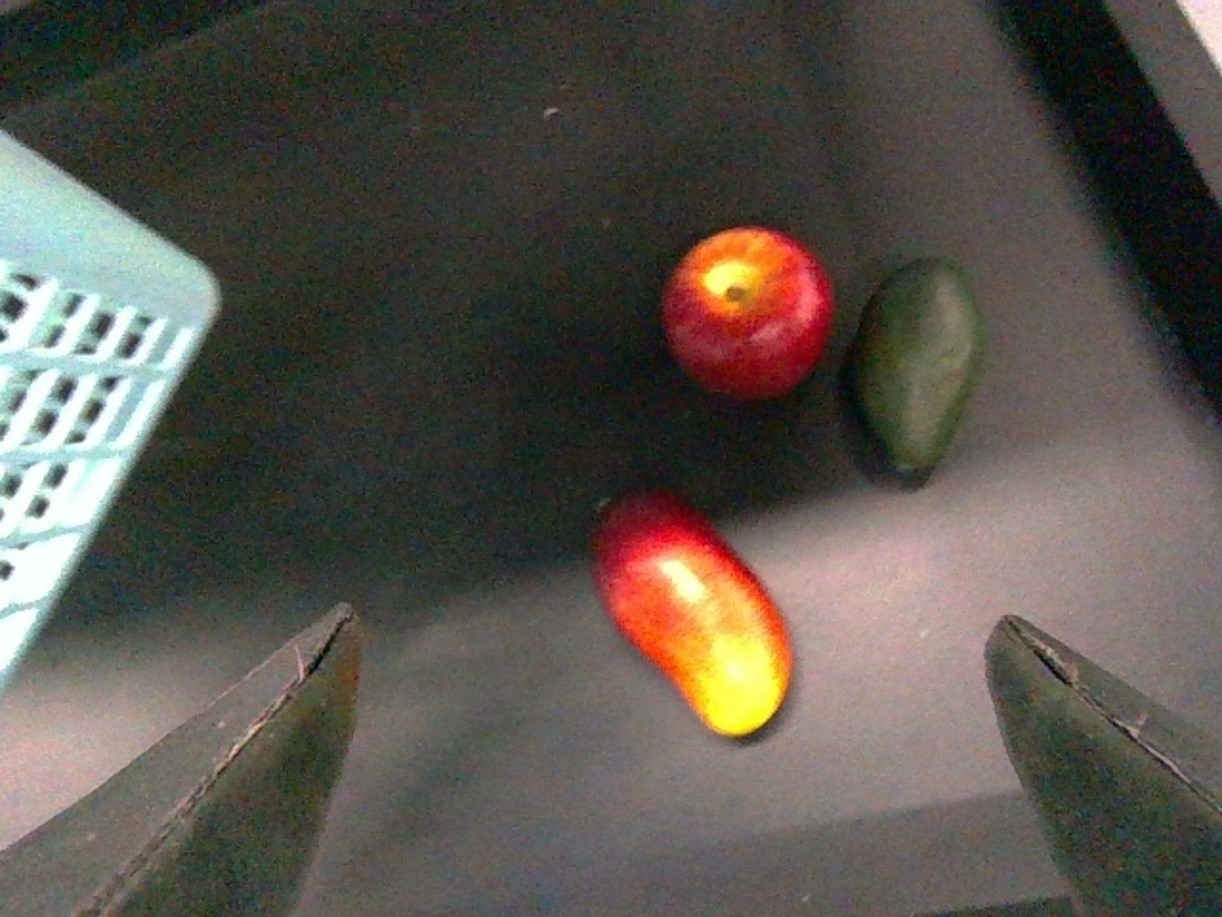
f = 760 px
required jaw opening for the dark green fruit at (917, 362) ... 0.055 m
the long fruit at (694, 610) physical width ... 0.061 m
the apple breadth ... 0.079 m
